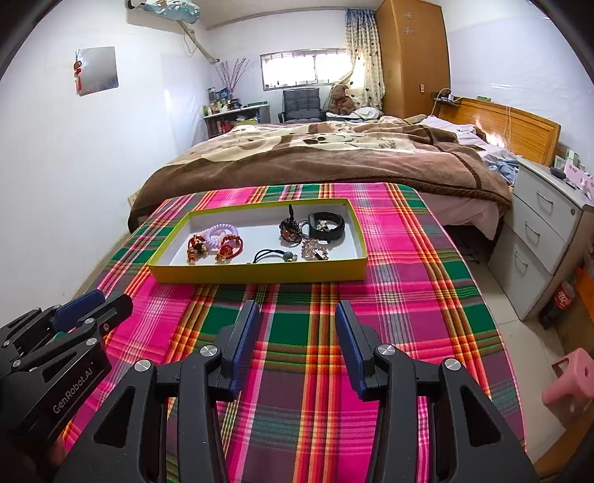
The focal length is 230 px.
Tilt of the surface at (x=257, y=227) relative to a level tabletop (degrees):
2
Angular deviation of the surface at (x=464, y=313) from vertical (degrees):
90
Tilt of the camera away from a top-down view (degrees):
55
